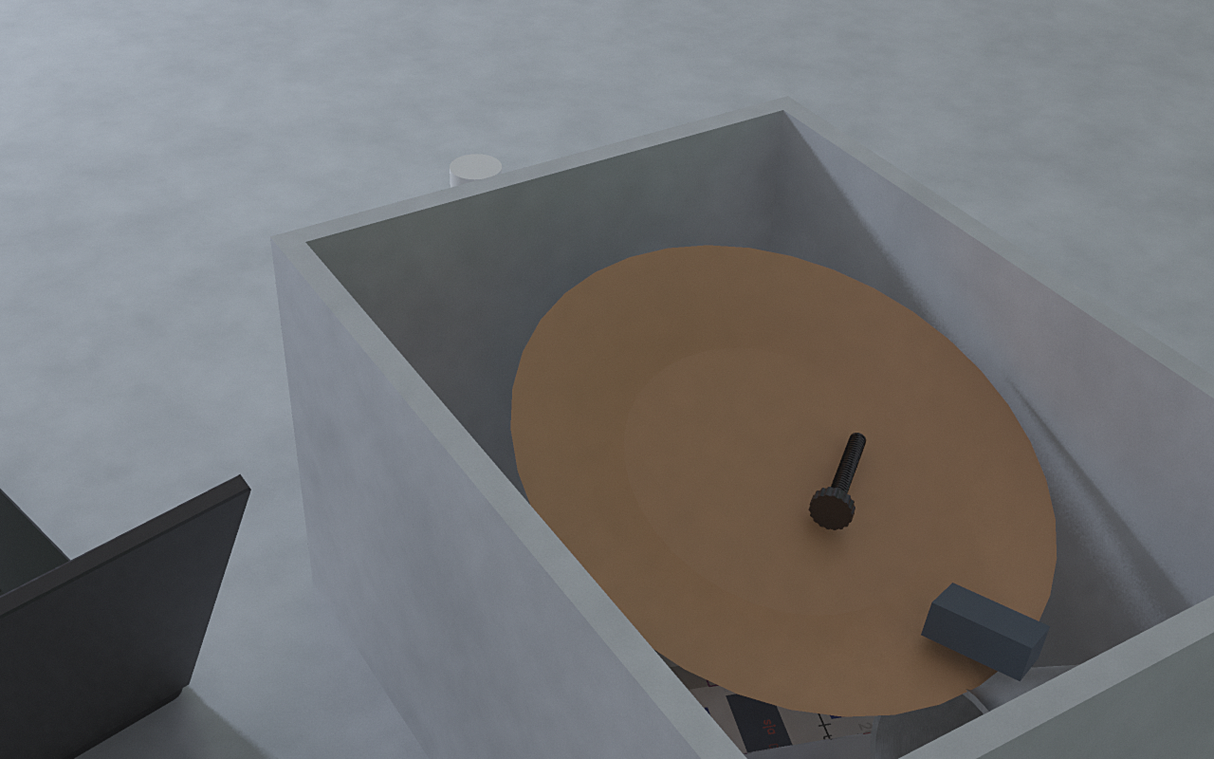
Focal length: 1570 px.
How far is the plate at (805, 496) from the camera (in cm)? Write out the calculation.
Physical size ≈ 24.7 cm
Endpoints: (609, 266), (970, 689)
Size in pixels = √((970 − 609)² + (689 − 266)²) = 556 px
Distance = focal length × physical size ÷ size in pixels = 1570 × 24.7 ÷ 556 = 69.7 cm
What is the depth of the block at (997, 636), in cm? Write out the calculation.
Physical size ≈ 4.5 cm
Endpoints: (931, 606), (1039, 655)
Size in pixels = √((1039 − 931)² + (655 − 606)²) = 119 px
Distance = focal length × physical size ÷ size in pixels = 1570 × 4.5 ÷ 119 = 59.4 cm
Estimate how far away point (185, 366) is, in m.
1.016
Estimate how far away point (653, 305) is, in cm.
72.6
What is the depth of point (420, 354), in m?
0.800
